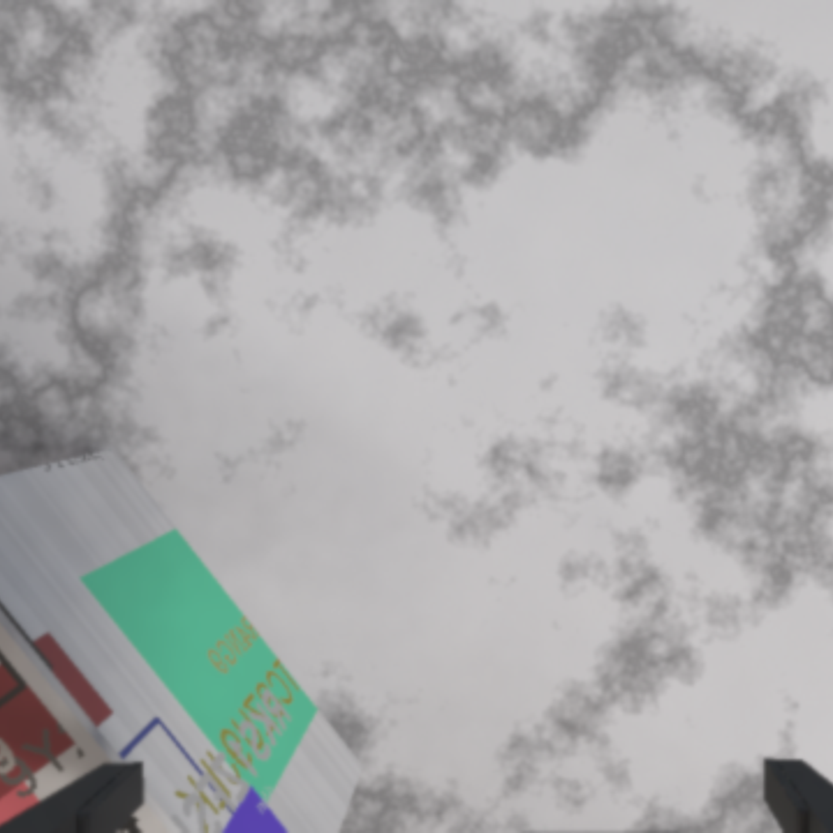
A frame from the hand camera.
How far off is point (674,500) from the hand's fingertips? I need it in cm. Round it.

About 8 cm.

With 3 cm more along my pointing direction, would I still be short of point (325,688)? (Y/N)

Y

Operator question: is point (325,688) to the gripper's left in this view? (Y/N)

Y

